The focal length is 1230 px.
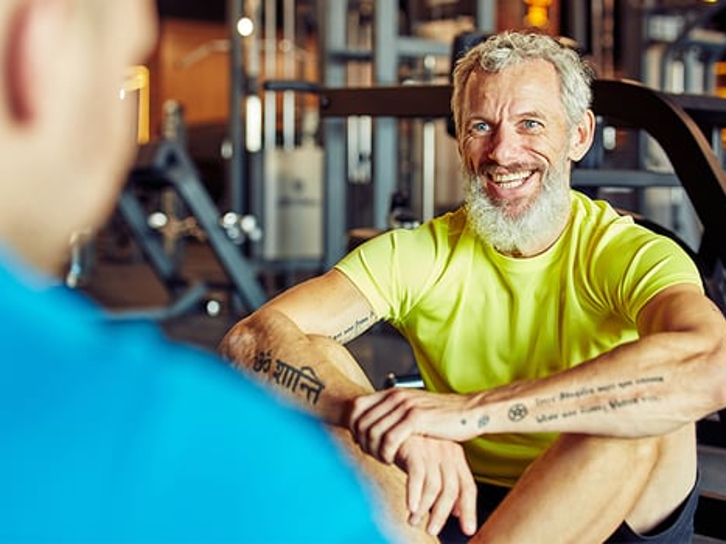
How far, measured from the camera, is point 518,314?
1.84m

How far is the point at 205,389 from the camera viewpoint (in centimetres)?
39

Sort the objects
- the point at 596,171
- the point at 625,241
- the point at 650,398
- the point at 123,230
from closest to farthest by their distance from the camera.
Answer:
the point at 650,398, the point at 625,241, the point at 596,171, the point at 123,230

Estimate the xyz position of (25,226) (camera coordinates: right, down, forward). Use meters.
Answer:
(-0.11, -0.01, 0.40)

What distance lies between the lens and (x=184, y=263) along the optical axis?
9.23 m

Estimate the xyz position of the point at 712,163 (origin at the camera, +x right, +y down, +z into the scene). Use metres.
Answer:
(0.62, -0.19, 2.20)

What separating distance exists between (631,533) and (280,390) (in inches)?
20.3

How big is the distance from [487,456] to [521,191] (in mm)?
403

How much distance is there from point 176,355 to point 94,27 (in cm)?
11

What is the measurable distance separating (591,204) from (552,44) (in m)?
0.26

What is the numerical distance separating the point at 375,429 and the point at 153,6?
984 millimetres

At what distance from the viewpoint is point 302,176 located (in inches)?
242

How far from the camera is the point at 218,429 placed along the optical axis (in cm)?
39

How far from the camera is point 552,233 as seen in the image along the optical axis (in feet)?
6.12

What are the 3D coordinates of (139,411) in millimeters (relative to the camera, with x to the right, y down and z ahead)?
(-67, 42, 371)

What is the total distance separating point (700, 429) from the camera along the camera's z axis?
113 inches

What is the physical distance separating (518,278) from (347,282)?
259 millimetres

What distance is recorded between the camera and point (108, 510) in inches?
14.6

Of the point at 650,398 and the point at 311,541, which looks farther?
the point at 650,398

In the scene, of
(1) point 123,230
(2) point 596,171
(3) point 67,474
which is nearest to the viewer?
(3) point 67,474

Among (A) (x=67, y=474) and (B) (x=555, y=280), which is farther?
(B) (x=555, y=280)

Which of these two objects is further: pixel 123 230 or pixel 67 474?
pixel 123 230

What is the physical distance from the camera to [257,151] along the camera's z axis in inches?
236
